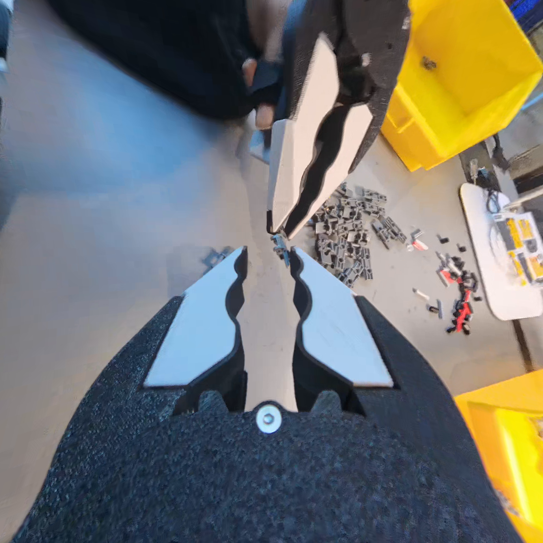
<question>I need to know: is the surface at <152, 28> over 40 cm from the camera? Return JSON.</question>
<answer>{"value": false}</answer>
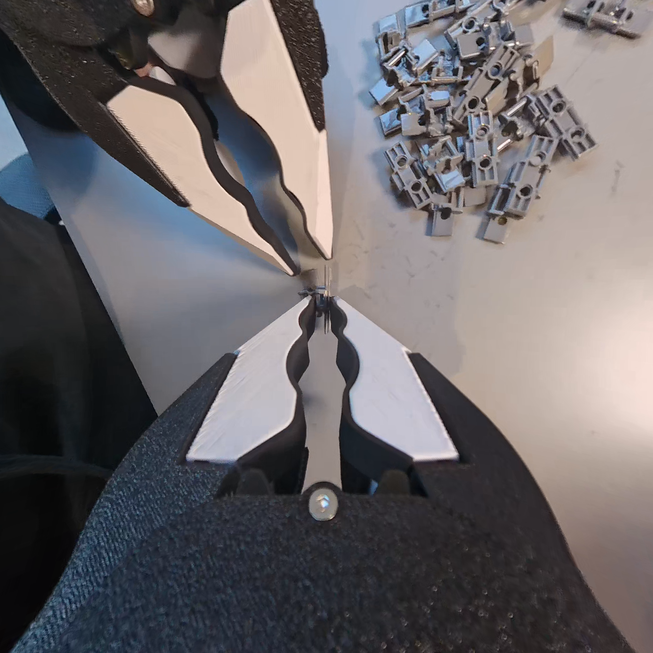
<question>I need to know: is the surface at <210, 20> over 5 cm from the camera? Return JSON.</question>
<answer>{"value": true}</answer>
